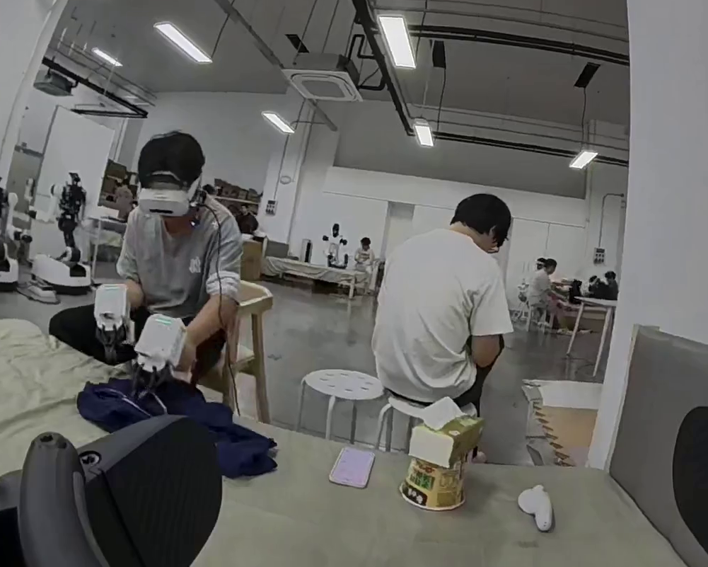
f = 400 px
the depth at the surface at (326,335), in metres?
4.64 m
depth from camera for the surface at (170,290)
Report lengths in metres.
1.30 m
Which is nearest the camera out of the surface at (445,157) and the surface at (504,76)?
the surface at (504,76)
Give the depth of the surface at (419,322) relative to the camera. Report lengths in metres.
1.24 m
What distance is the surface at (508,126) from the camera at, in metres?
8.57 m
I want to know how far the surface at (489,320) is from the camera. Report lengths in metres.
1.20 m
